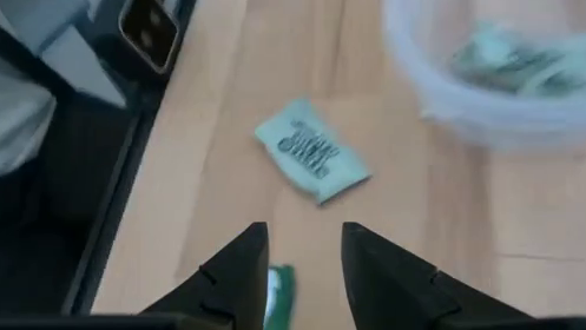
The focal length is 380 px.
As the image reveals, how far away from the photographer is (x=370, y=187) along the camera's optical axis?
17.7 centimetres

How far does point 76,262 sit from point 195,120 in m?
0.108

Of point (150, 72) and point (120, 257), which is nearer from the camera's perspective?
point (120, 257)

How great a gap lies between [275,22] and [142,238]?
0.519 ft

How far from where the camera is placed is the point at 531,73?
0.540 ft

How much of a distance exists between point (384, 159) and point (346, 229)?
0.085m

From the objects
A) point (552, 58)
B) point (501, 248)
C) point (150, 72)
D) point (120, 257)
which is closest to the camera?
point (501, 248)

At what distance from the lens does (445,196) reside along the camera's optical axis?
166mm

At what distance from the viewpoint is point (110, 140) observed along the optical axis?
245mm

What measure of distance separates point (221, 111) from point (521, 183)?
156 millimetres

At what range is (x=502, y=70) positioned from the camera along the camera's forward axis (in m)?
0.164

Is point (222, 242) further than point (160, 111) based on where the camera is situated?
No

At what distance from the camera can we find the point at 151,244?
7.69 inches

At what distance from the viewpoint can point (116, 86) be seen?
0.755ft

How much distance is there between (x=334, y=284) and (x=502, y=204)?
75 millimetres

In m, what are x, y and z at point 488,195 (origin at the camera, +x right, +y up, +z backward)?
(0.080, -0.012, -0.162)

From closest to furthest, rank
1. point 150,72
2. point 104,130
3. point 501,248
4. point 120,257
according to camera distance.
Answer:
point 501,248, point 120,257, point 150,72, point 104,130

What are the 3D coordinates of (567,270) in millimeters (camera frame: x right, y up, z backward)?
(98, -38, -142)

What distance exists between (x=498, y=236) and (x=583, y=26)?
112 mm

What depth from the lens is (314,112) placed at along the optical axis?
0.206 meters

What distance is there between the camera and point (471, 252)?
0.153 m

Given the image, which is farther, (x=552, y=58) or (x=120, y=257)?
(x=120, y=257)

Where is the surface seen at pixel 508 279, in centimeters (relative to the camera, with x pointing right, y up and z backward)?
(7.9, -4.3, -14.5)
